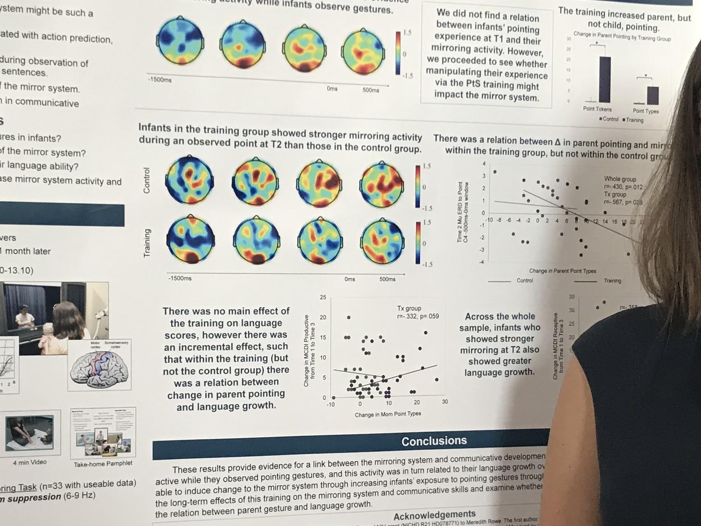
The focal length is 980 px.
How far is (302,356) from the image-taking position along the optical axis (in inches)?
43.3

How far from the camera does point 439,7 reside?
116 centimetres

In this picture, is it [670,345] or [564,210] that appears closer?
[670,345]

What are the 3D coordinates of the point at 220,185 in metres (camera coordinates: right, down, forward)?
(-0.14, -0.08, 1.08)

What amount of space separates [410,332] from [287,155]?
246mm

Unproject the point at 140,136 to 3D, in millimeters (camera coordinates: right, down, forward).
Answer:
(-226, -135, 1052)

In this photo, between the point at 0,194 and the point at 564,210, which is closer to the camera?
the point at 0,194

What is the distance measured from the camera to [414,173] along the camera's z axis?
1146 millimetres

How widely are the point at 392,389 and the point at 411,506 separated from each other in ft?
0.46

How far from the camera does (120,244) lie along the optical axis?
3.41 ft

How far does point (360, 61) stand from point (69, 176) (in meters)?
0.35

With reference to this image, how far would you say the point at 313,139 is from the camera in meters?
1.12

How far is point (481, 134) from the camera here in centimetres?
118

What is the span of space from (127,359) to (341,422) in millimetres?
253

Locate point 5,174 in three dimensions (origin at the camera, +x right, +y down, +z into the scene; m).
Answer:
(-0.36, -0.09, 1.01)

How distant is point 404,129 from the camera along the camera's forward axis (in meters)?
1.15

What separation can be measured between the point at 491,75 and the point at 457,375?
0.35 metres

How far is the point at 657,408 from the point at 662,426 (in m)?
0.02

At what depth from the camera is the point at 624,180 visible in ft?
4.06

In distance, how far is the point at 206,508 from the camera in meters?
1.06
